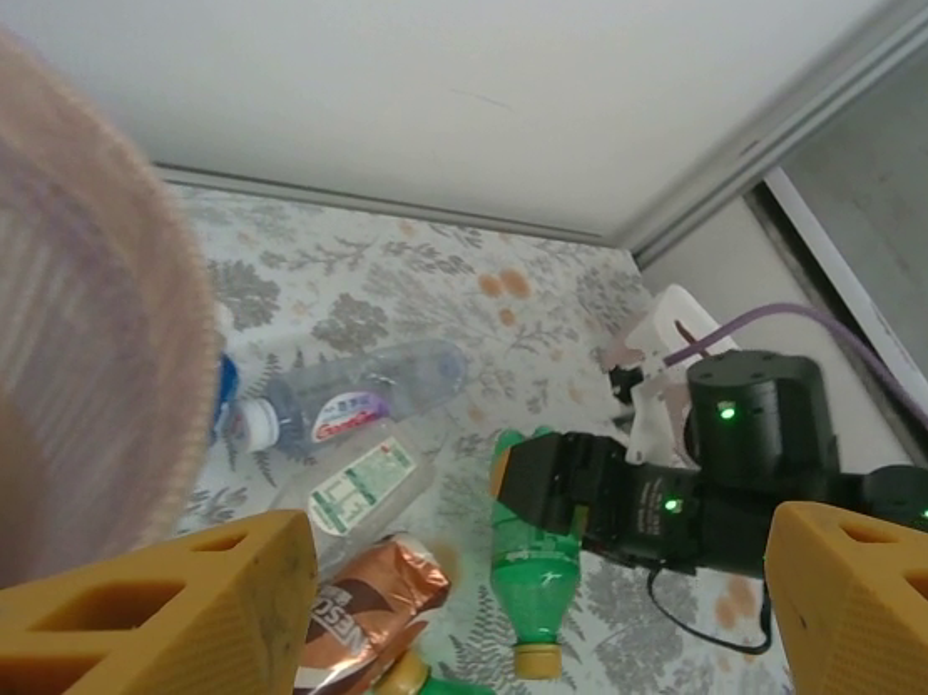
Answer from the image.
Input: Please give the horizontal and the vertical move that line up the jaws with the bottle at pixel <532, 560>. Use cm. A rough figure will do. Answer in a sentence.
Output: The alignment correction needed for the bottle at pixel <532, 560> in the tool frame is 0 cm to the left and 26 cm down.
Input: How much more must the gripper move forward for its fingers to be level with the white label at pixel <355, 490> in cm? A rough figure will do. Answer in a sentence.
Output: The fingertips would draw level with the white label at pixel <355, 490> after a forward move of 24 cm.
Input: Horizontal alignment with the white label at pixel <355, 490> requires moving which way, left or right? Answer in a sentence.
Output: With respect to the fingers, the white label at pixel <355, 490> is located on the left.
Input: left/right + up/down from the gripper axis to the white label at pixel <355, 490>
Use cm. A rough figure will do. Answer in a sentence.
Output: To center the white label at pixel <355, 490> on the tool axis, the gripper moves 11 cm to the left and 21 cm down.
